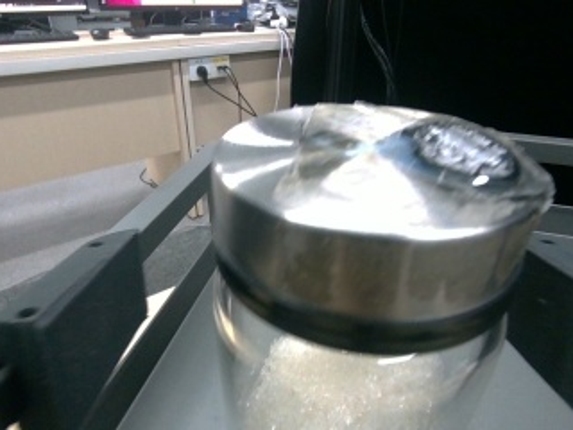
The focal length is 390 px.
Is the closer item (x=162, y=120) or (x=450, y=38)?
(x=450, y=38)

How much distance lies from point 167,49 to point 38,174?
22.46 inches

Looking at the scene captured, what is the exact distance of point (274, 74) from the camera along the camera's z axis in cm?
151.2

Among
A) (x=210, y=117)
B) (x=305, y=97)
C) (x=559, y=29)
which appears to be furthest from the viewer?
(x=210, y=117)

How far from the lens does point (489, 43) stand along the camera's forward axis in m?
0.88

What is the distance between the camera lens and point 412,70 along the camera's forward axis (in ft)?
3.46

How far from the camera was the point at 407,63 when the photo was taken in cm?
105.8

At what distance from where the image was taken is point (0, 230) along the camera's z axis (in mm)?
1496

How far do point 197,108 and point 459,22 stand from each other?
882mm

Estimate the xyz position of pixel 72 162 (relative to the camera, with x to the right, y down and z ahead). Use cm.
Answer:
(-69.6, -17.2, 125.2)

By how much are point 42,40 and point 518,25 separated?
136.4 centimetres

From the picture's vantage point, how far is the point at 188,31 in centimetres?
140.4

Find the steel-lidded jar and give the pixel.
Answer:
(369,260)

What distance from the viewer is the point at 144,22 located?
1.45 m

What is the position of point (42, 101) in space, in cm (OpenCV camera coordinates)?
(-72.6, -33.8, 114.1)

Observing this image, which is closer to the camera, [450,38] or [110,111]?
[450,38]

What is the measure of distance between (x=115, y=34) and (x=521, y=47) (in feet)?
4.07

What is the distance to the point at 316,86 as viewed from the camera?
3.820 feet
